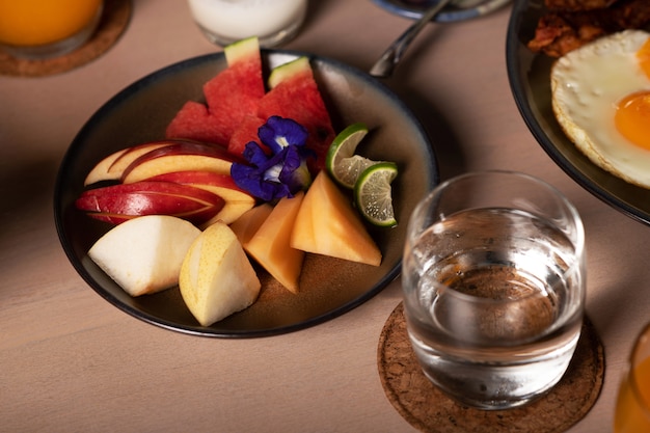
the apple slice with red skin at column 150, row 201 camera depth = 65.0 cm
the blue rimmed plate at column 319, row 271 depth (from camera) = 63.7 cm
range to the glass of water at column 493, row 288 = 59.7 cm
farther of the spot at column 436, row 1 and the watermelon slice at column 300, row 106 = The spot at column 436, row 1
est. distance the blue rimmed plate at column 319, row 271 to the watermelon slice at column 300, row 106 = 10.6 cm
